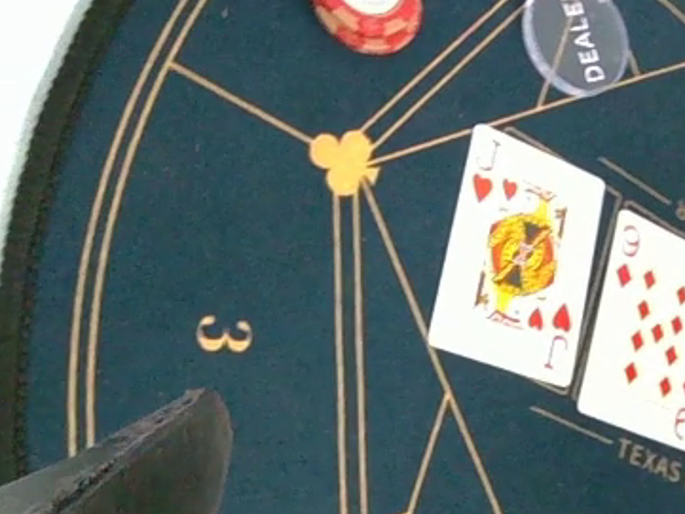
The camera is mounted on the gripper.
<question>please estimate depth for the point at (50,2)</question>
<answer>26.3 cm</answer>
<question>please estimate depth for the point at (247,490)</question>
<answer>25.5 cm</answer>
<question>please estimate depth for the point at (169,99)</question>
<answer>26.9 cm</answer>
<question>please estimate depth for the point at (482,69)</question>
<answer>31.6 cm</answer>
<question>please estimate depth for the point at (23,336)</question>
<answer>24.2 cm</answer>
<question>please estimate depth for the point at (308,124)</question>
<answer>28.5 cm</answer>
